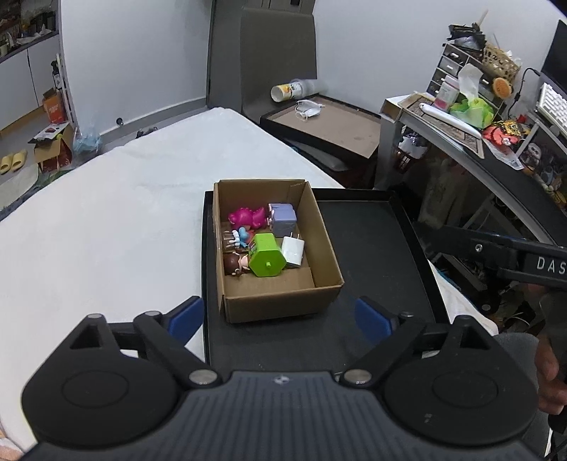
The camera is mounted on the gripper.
Operator: How far is point (x=157, y=303) from where the picture was taken? [m]
Robot: Approximately 0.358 meters.
Operator: camera to point (x=306, y=175) distance pls
[m]
Robot: Approximately 0.582 meters.
Operator: Give the 3D distance separating point (x=267, y=331) and point (x=270, y=324). [m]
Robot: Approximately 0.012 meters.
Operator: I'm checking: point (x=305, y=105) further than 1 meter from the camera?
Robot: No.
